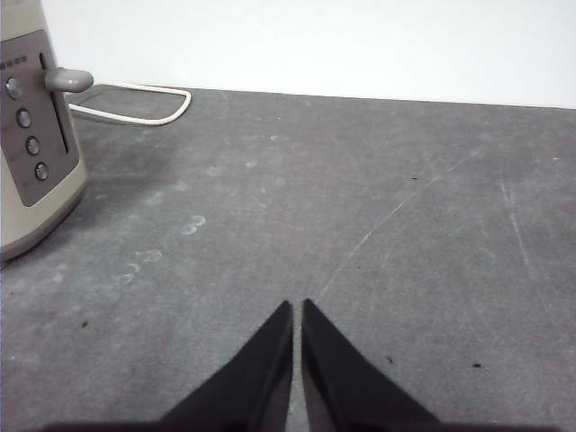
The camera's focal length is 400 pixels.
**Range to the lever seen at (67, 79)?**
Maybe 30.6 centimetres.

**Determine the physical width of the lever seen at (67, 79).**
It measures about 1.8 centimetres.

